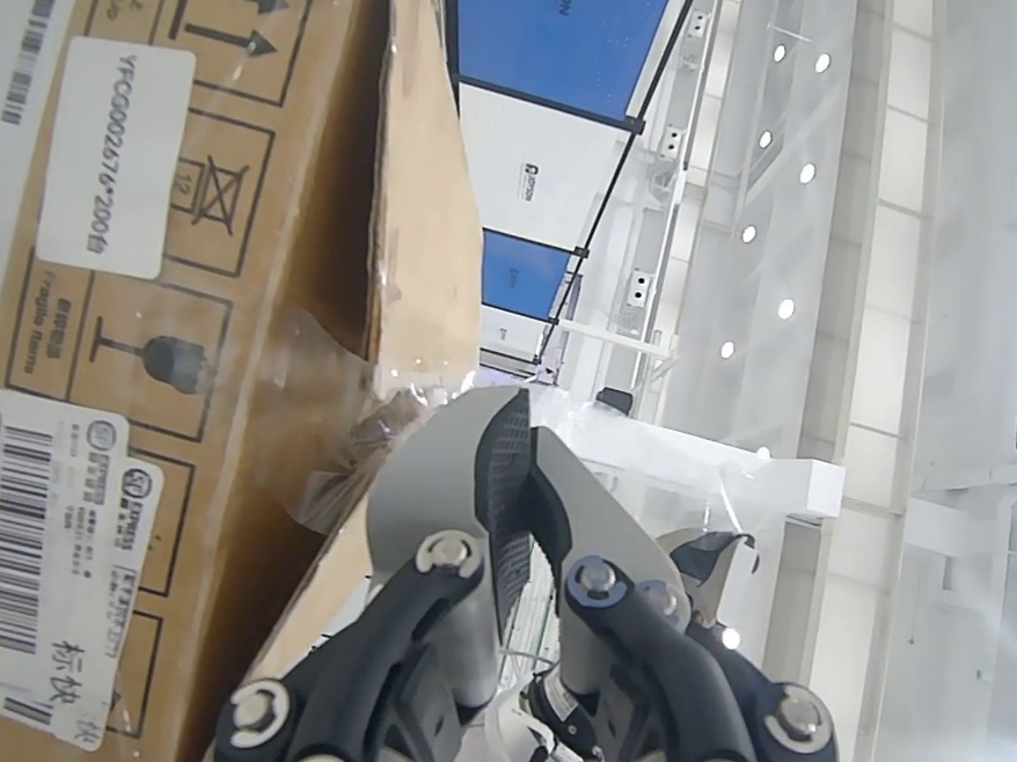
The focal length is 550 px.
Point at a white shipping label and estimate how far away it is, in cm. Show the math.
Pixel: (122, 100)
Edge pixels: (94, 269), (133, 44)
Size in the image = √((133 - 94)² + (269 - 44)²) = 228 px
Physical size ≈ 5.0 cm
Depth = focal length × physical size / size in the image = 550 × 5.0 / 228 = 12.1 cm
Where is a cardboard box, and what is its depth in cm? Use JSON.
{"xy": [323, 205], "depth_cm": 12.9}
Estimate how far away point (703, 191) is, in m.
6.617
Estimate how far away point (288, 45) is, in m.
0.116
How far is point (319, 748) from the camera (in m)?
0.064
